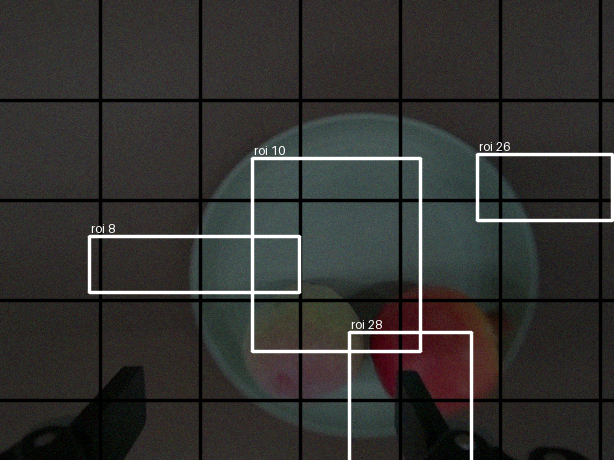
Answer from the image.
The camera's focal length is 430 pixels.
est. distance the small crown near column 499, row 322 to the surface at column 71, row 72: 33 cm
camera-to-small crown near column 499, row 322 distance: 27 cm
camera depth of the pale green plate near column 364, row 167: 28 cm
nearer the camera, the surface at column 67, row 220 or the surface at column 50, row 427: the surface at column 50, row 427
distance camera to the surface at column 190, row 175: 30 cm
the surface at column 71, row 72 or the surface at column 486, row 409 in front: the surface at column 71, row 72
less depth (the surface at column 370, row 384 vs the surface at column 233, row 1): the surface at column 233, row 1
